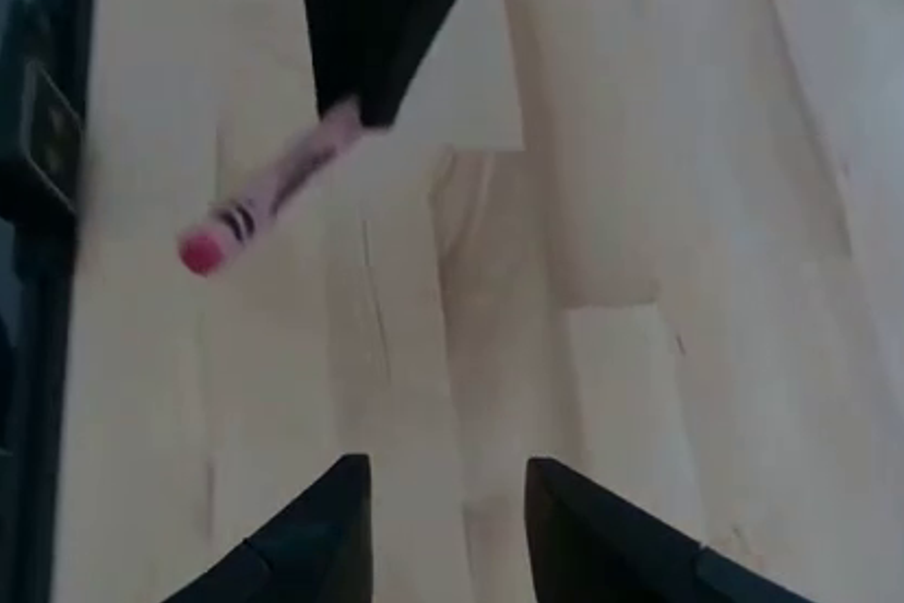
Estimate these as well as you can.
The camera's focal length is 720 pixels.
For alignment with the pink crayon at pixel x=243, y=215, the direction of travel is left.
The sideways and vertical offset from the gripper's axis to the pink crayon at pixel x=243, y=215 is 0.04 metres left and 0.03 metres up.
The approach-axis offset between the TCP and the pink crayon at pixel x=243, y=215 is 0.05 metres.
